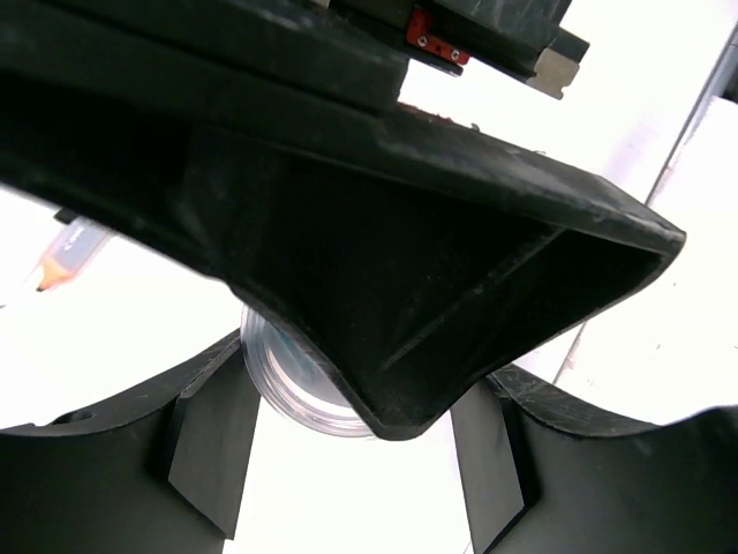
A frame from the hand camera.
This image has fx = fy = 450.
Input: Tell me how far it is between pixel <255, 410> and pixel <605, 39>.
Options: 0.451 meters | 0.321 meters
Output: 0.321 meters
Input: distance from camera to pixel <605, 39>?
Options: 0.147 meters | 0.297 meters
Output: 0.297 meters
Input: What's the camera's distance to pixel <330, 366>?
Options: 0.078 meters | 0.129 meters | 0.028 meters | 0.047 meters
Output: 0.078 meters
